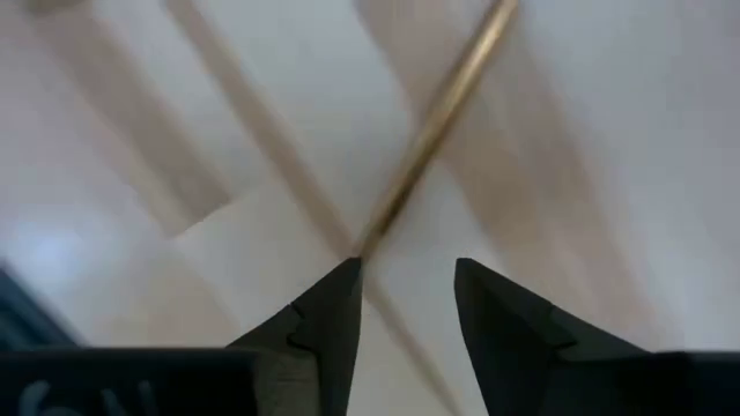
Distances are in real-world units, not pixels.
Question: I'd like to know the distance between the spot at pixel (165,26) and the spot at pixel (715,37).
Answer: 14.7 cm

Question: What's the 3D distance the spot at pixel (656,54) to the spot at pixel (287,268)?
Answer: 12.4 cm

Question: How far is the spot at pixel (165,26) from where the picture was taken?
Answer: 10.1 cm

